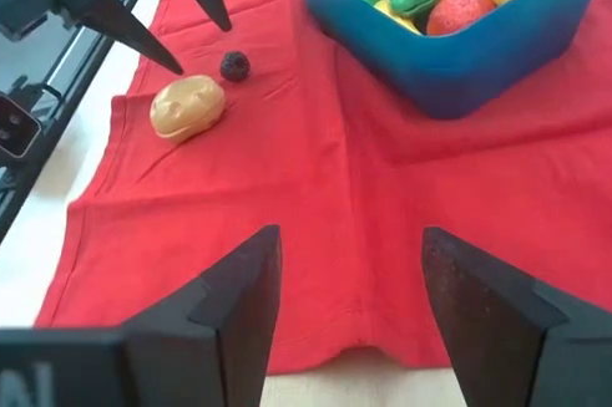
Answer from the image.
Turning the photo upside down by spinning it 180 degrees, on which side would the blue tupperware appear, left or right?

left

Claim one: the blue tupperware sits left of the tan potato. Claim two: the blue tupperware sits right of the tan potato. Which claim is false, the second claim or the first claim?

the first claim

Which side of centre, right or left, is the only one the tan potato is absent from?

right

